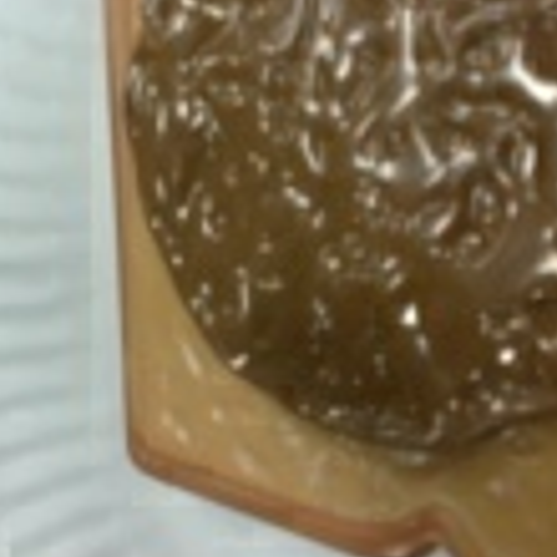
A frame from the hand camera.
[INFO] the surface at x=53, y=453 distance from the surface at x=179, y=534: 3 centimeters.
[INFO] the surface at x=17, y=346 camera distance: 14 centimeters.
[INFO] range to the surface at x=179, y=534: 13 centimeters.
